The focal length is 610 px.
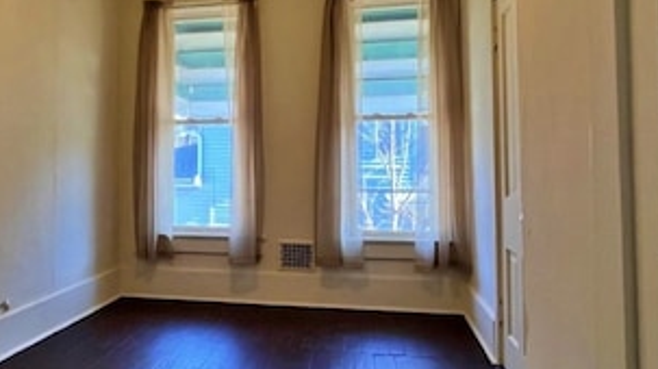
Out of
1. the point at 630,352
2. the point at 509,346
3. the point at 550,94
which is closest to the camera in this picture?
the point at 630,352

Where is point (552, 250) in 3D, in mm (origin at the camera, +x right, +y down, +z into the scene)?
(583, 171, 1798)

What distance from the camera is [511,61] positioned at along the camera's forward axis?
3328mm

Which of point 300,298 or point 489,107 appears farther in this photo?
point 300,298

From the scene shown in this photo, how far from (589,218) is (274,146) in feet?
11.4

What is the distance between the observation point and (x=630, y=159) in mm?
1169

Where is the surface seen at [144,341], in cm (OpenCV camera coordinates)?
(-115, 97, 369)

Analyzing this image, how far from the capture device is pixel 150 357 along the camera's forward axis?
3.41m

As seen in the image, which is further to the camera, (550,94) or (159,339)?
(159,339)

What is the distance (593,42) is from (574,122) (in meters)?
0.26

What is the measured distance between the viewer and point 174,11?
4752 millimetres

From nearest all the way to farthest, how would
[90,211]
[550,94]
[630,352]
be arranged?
[630,352]
[550,94]
[90,211]

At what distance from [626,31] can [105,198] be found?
4.13 meters

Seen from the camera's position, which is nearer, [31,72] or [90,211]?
[31,72]

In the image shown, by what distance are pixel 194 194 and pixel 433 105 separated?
1962 mm

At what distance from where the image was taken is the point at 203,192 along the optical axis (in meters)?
4.84

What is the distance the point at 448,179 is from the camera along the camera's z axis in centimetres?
454

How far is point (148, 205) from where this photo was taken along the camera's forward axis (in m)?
4.70

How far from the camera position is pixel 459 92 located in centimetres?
450

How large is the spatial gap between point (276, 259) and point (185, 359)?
1486 mm

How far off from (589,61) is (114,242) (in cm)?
415

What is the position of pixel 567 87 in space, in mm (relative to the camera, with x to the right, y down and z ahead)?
(558, -239, 1580)

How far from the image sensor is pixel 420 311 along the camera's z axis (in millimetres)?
4712
